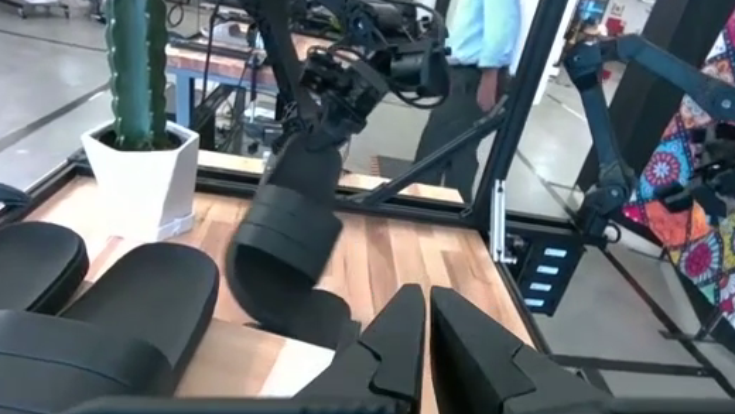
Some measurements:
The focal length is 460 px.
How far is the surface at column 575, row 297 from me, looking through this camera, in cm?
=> That's 224.9 cm.
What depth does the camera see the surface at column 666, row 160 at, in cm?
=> It's roughly 259.3 cm from the lens.
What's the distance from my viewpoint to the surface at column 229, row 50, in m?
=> I'd say 1.813 m.
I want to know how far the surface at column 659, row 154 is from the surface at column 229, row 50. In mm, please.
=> Straight line: 2438 mm.
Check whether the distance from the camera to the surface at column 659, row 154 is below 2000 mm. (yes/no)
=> no
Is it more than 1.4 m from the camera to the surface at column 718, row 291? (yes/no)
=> yes
